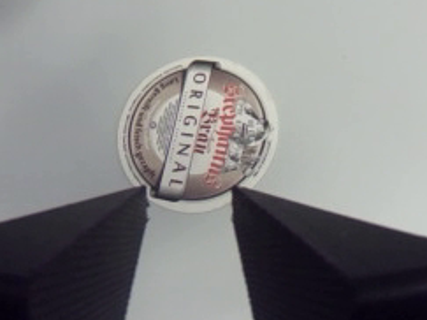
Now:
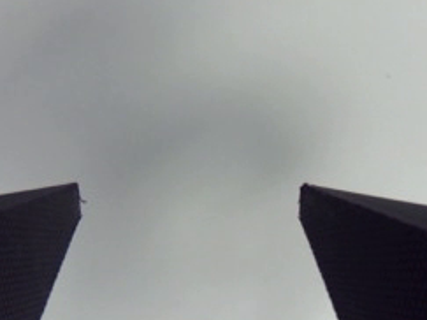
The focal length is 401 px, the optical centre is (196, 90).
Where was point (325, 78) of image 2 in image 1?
[294, 68]
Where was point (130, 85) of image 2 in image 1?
[133, 101]
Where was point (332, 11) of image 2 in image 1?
[291, 16]
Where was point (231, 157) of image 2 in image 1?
[227, 144]
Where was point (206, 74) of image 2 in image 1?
[195, 82]
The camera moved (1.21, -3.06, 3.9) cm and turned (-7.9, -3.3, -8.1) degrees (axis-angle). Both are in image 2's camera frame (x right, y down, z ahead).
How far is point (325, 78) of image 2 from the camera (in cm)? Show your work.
Match in image 1: (294, 68)
Lens distortion: too large to triangulate
Depth by eye: about 19.8 cm
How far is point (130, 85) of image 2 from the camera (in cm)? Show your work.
Match in image 1: (133, 101)
Lens distortion: small
Corrected for the turn = (133, 101) rotated by (7.9, 3.3, 8.1) degrees = (159, 38)
Shift in y = 38 - 85 = -47 px
Pixels from centre = 38 - 90 = -52 px
Depth = (focal length * move down - pixels from centre * move ahead) / shift = (401 * (-3.06) - (-52) * 3.9) / (-47) = (-1227.06 - (-202.8)) / (-47) = -1024.26 / (-47) = 21.8 cm
